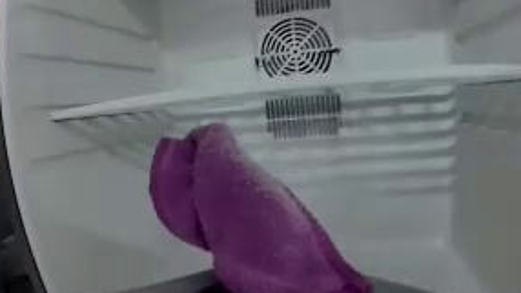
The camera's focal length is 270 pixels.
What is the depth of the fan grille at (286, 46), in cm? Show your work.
Physical size ≈ 8.2 cm
Endpoints: (261, 46), (334, 46)
Apparent size = 334 - 261 = 73 px
Depth = focal length × physical size / apparent size = 270 × 8.2 / 73 = 30.3 cm
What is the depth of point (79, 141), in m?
0.203
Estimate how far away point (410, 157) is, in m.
0.293
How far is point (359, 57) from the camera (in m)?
0.288
